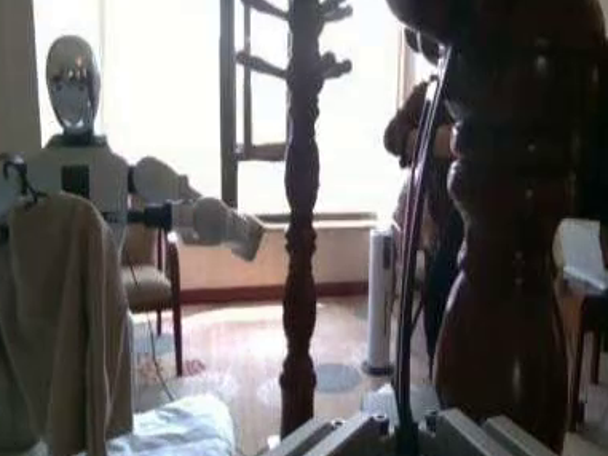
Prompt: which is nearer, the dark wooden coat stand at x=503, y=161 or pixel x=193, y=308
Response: The dark wooden coat stand at x=503, y=161.

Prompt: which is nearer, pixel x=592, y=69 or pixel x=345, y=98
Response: Pixel x=592, y=69.

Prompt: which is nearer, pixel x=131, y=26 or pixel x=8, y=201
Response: Pixel x=8, y=201.

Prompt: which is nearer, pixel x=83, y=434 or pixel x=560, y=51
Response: Pixel x=560, y=51.

